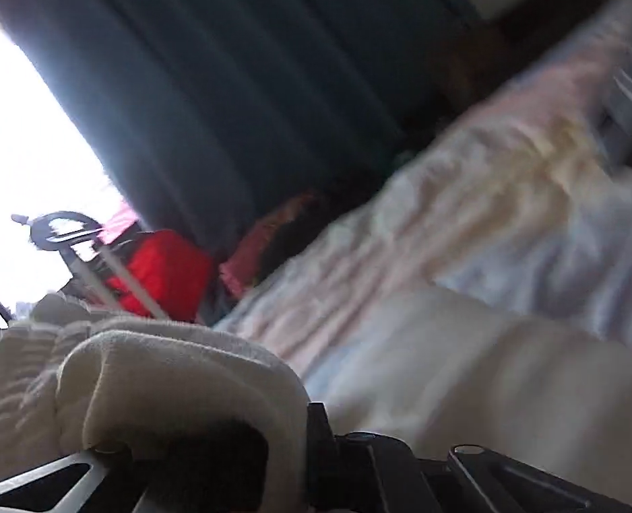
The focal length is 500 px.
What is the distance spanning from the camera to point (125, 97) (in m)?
1.609

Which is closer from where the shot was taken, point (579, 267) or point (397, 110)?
point (579, 267)

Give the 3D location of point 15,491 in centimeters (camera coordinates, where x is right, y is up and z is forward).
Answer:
(-5.2, -4.0, 6.8)

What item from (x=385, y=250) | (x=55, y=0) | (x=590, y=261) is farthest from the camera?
(x=55, y=0)

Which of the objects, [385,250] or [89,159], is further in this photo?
[89,159]

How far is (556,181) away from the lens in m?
0.440

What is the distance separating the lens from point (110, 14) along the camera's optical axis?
1.592 metres

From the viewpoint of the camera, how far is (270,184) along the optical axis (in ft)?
5.739

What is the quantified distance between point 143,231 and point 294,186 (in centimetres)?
54.7

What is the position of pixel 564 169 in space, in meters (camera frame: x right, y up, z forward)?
(0.244, 0.088, 0.446)

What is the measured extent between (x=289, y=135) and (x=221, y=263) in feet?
1.692

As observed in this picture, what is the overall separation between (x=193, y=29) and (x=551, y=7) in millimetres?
1280

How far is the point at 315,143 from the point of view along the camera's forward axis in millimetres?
1781

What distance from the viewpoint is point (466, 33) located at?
1662 millimetres

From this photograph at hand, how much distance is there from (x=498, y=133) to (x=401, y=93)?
1.297 metres

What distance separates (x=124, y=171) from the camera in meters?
1.619

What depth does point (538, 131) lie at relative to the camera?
55.6 cm
